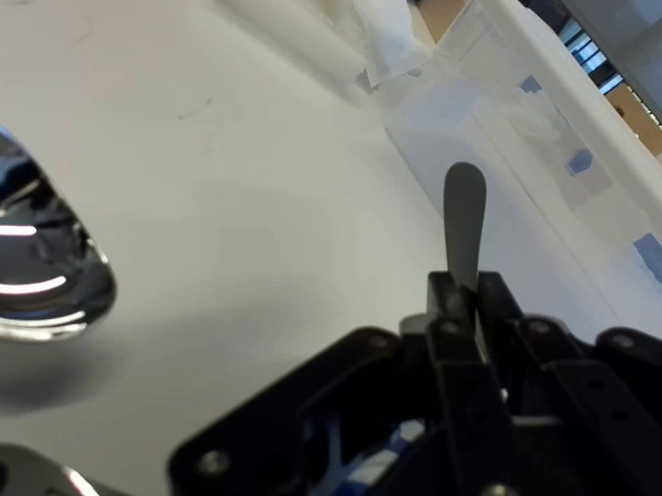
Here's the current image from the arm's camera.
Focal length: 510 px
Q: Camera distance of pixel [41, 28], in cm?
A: 21.2 cm
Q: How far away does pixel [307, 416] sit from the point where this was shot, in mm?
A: 95 mm
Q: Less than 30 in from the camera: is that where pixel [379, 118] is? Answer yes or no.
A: Yes
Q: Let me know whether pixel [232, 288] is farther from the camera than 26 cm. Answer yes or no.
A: No
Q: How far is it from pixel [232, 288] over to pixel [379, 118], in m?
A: 0.246 m
